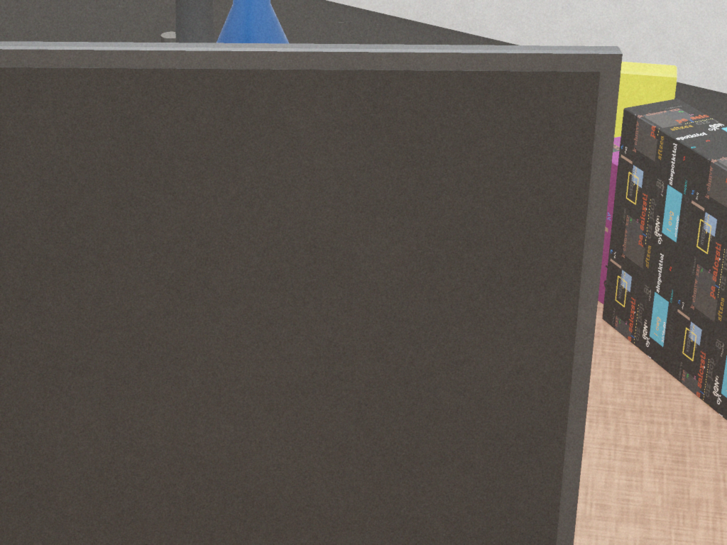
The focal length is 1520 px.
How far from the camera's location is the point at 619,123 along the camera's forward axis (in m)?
2.848

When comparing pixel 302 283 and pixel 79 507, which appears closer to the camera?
pixel 302 283

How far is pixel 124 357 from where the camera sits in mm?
717

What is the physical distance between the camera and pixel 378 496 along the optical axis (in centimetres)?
75.8

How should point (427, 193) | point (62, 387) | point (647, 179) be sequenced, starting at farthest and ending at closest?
point (647, 179) > point (62, 387) > point (427, 193)

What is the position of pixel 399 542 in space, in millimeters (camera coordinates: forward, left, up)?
(772, -18, -137)

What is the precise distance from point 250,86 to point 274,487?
0.696ft

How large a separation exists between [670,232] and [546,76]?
0.557 meters

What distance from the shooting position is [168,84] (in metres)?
0.654

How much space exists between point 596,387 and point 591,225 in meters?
0.536

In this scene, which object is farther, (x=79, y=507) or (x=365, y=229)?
(x=79, y=507)

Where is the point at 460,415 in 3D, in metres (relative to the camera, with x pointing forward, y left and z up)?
(0.736, -0.047, -0.069)

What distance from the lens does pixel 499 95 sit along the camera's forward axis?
65.9 centimetres

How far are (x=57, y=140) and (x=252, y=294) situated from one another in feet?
0.371

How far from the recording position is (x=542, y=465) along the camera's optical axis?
0.751 meters

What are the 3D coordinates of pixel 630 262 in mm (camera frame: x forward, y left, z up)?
(1246, -219, 8)

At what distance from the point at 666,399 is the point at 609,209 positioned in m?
0.182

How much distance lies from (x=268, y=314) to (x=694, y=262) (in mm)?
546

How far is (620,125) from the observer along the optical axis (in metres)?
2.849

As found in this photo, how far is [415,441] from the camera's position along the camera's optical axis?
2.438ft

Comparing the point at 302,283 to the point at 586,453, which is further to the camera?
the point at 586,453

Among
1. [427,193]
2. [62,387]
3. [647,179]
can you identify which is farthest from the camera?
[647,179]

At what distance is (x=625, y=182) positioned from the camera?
4.034 feet
